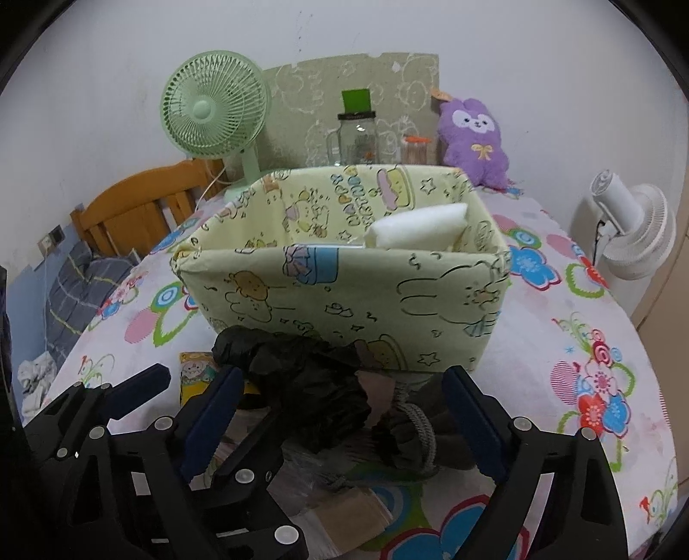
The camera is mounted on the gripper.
(1) Q: distance between the crumpled black plastic bag @ (301, 370) and point (342, 453)?
Solution: roughly 6.3cm
(2) In this picture, how far from the camera is the crumpled black plastic bag @ (301, 370)?
Solution: roughly 12.3cm
(3) What is the distance between point (210, 354) and point (208, 419), measured point to point?
Solution: roughly 8.8cm
(4) What is the depth value of point (144, 271)?
Solution: roughly 33.9cm
(5) Along the viewing direction, how far away is point (288, 89)?
Solution: roughly 46.5cm
(6) what depth is point (210, 354) at
Solution: roughly 15.4cm
